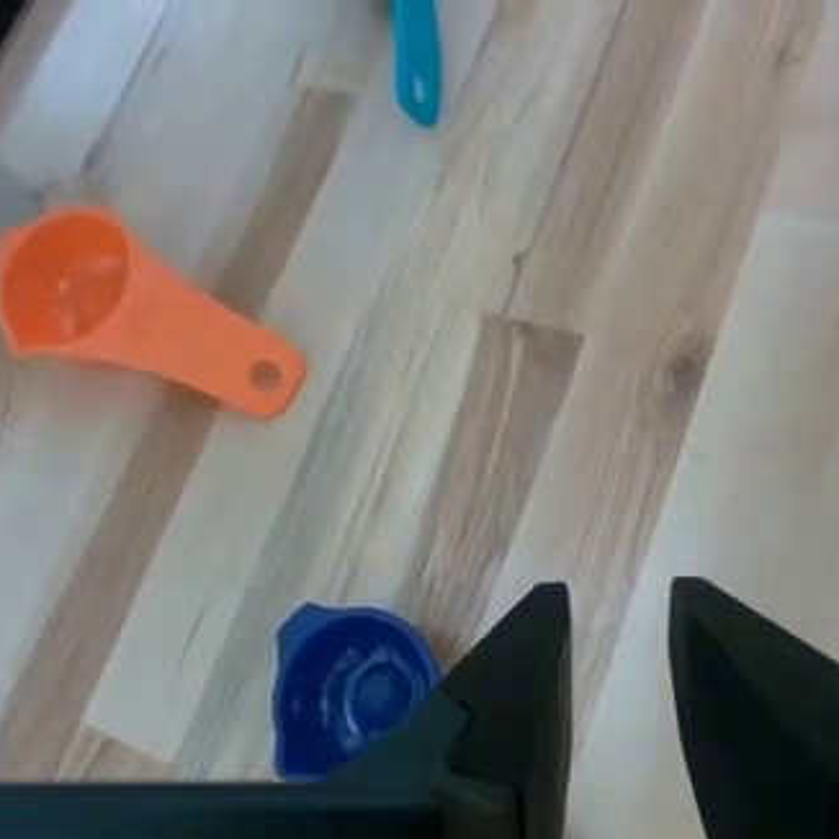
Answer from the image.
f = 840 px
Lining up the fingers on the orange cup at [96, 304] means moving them 197 mm to the left and 3 mm up.
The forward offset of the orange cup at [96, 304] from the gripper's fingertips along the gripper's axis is 252 mm.
